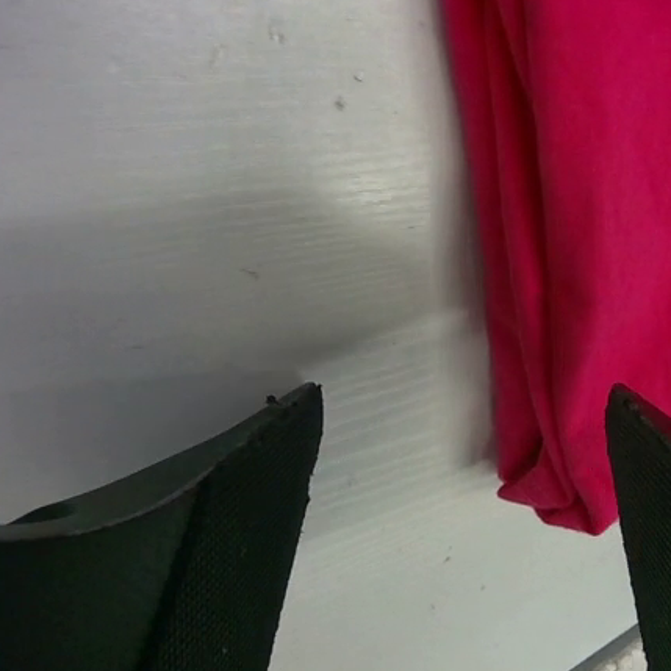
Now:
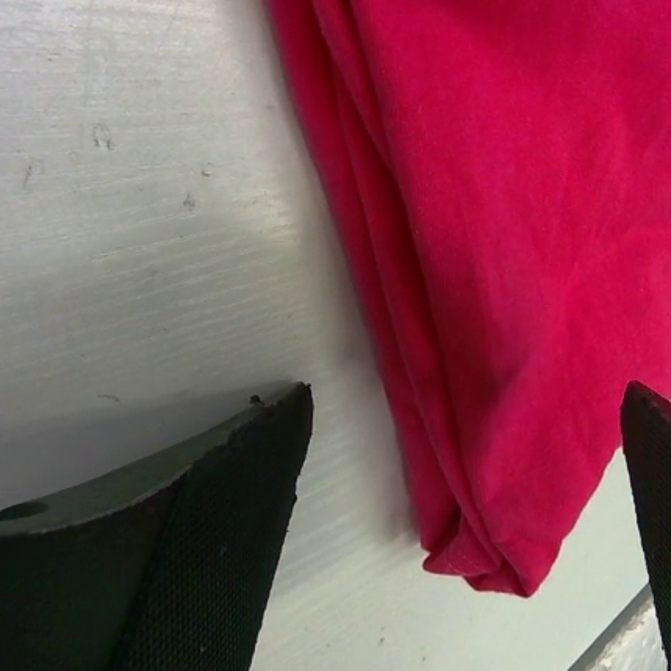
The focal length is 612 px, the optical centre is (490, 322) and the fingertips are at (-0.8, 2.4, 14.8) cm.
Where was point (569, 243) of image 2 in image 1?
out of view
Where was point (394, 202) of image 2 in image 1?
[525, 127]
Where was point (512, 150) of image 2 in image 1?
[645, 88]
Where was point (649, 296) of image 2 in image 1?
out of view
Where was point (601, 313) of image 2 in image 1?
out of view
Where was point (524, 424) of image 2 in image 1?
[616, 368]
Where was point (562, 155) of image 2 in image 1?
out of view
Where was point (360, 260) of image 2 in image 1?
[483, 184]
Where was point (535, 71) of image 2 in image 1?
out of view
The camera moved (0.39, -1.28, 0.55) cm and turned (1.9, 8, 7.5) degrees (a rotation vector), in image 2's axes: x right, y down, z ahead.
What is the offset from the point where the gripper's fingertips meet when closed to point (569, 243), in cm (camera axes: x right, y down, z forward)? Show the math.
Match in image 1: out of view, so can't triangulate
Depth by eye ≈ 16.9 cm
Right of the camera = (x − centre x) × depth / focal length = (569 − 490) × 16.9 / 612 = 2.2 cm
Down from the camera = (y − centre y) × depth / focal length = (243 − 322) × 16.9 / 612 = -2.2 cm
From the fingertips = (right, down, depth) − fingertips = (2.2, -2.2, 16.9) − (-0.8, 2.4, 14.8) = (3.0, -4.6, 2.1) cm
Between the fingers? no
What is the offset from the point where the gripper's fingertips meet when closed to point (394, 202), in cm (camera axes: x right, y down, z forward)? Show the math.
Match in image 1: (525, 127)
Lens distortion: small
Without the rotation = (525, 127) rotated by (-1.9, -8, -7.5) degrees = (415, 151)
Disparity in y = 151 − 202 = -51 px
Pixels from centre = 151 − 322 = -171 px
Depth = (focal length × move down − pixels from centre × move ahead) / disparity = (612 × (-1.28) − (-171) × 0.55) / (-51) = (-783.36 − (-94.05)) / (-51) = -689.31 / (-51) = 13.5 cm
Right of the camera = (x − centre x) × depth / focal length = (394 − 490) × 13.5 / 612 = -2.1 cm
Down from the camera = (y − centre y) × depth / focal length = (202 − 322) × 13.5 / 612 = -2.6 cm
From the fingertips = (right, down, depth) − fingertips = (-2.1, -2.6, 13.5) − (-0.8, 2.4, 14.8) = (-1.3, -5.0, -1.3) cm
Between the fingers? no
